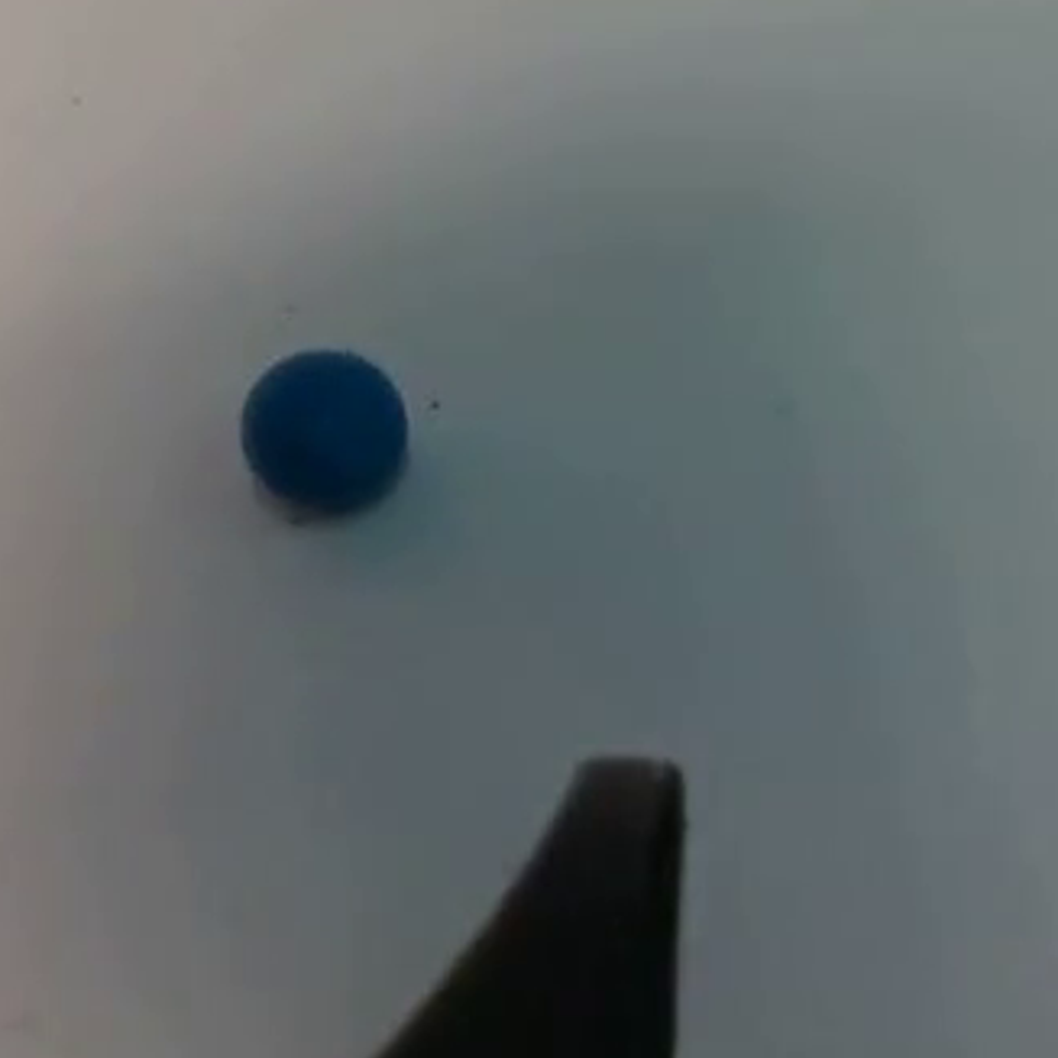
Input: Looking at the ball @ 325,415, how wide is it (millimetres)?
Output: 41 millimetres
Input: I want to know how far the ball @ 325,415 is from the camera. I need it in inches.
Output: 20.0 inches
